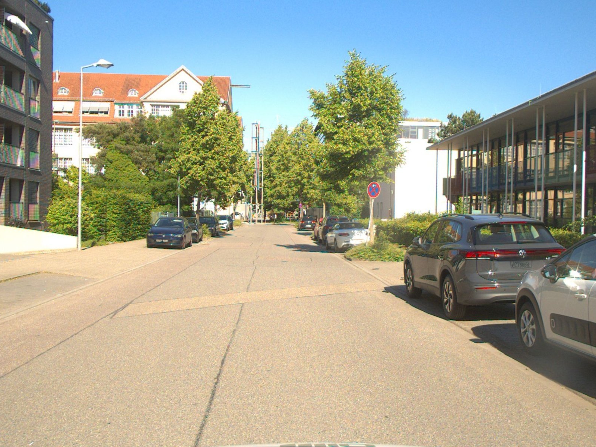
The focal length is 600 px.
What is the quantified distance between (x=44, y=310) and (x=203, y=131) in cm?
3226

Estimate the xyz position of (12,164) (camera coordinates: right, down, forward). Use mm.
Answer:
(-16212, -3218, 34124)

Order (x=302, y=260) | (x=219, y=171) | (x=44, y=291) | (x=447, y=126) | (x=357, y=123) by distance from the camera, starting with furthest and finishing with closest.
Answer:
1. (x=447, y=126)
2. (x=219, y=171)
3. (x=357, y=123)
4. (x=302, y=260)
5. (x=44, y=291)

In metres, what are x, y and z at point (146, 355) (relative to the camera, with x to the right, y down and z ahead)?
(-1.71, 1.42, 6.83)

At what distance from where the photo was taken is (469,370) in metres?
6.43

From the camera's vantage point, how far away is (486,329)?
876cm

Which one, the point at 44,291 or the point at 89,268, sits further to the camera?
the point at 89,268

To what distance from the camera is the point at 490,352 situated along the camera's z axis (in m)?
7.35

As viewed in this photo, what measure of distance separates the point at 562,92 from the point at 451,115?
5100 centimetres

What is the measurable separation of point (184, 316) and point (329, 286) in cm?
528

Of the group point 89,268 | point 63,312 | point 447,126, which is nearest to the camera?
point 63,312

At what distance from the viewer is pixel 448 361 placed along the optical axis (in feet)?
22.2

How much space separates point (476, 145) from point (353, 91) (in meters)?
23.9

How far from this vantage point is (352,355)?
6.91m

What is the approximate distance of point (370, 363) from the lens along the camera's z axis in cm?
656

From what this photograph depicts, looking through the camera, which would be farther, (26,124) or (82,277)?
(26,124)

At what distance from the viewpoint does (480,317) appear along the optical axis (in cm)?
957

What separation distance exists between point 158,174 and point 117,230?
87.1ft

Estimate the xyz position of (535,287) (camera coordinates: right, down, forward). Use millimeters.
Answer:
(2780, 720, 7070)

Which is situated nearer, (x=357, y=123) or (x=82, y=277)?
(x=82, y=277)

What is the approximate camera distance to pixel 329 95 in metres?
24.2

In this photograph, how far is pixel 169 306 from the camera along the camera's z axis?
1053 cm

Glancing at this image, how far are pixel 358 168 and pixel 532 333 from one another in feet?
55.8
